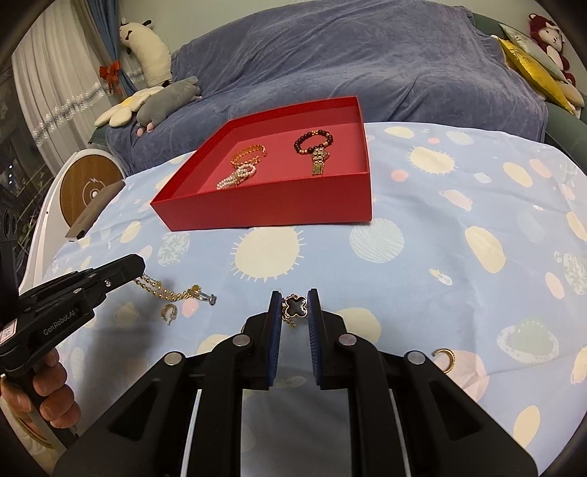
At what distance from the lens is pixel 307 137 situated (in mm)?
334

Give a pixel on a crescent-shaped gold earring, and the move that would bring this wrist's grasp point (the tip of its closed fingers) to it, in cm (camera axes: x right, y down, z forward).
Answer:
(445, 357), offset (9.5, 3.9, -2.6)

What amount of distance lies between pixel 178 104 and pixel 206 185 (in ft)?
3.607

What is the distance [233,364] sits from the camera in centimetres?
6.5

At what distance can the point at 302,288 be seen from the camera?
16.7 cm

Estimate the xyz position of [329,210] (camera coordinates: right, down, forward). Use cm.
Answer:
(3.0, -2.4, 18.7)

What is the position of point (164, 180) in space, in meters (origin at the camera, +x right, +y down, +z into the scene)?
(-0.258, -0.117, 0.391)

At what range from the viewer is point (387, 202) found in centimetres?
20.6

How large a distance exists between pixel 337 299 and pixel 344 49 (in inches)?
46.25

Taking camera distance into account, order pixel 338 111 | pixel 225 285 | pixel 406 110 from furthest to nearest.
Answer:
pixel 406 110, pixel 338 111, pixel 225 285

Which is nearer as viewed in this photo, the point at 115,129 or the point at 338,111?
the point at 338,111

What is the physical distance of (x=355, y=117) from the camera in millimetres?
328

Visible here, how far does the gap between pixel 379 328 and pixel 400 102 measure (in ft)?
2.516

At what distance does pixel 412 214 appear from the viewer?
18.7 cm

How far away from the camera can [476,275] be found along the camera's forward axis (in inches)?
5.10

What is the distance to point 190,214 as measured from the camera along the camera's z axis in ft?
0.749

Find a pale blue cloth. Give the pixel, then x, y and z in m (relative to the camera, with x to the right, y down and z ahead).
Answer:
[458,205], at (0.163, -0.033, 0.178)

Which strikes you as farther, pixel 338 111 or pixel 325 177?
pixel 338 111

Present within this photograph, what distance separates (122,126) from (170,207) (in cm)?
127.8
